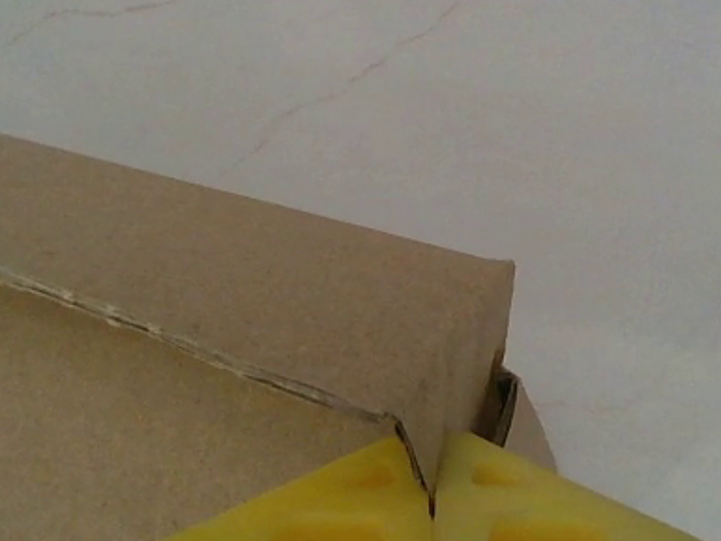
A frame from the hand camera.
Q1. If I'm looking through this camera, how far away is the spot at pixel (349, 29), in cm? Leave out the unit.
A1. 33.7

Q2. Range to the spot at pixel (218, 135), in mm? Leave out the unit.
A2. 336

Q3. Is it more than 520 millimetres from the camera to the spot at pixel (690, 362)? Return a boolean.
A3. false

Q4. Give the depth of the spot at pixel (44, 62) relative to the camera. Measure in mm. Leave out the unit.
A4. 382

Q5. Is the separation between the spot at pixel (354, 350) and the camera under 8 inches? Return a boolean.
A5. true

